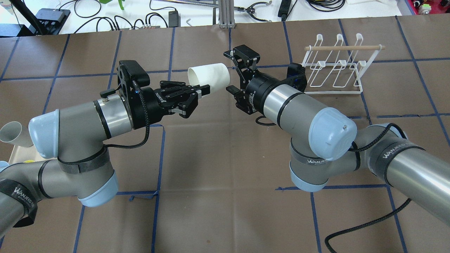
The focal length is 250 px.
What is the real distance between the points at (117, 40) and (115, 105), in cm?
78.4
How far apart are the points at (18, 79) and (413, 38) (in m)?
1.64
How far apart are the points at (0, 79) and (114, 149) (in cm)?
64.6
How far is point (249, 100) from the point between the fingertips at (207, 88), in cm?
11.6
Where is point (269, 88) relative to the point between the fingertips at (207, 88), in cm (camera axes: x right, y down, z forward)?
12.5, 1.3, -9.1
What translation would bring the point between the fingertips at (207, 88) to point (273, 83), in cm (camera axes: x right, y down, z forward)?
13.2, 0.5, -9.4
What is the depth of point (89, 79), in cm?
99.7
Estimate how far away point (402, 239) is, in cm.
70.3
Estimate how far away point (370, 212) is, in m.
0.74
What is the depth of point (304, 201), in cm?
76.0
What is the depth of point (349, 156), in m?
0.45
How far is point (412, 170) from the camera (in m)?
0.36
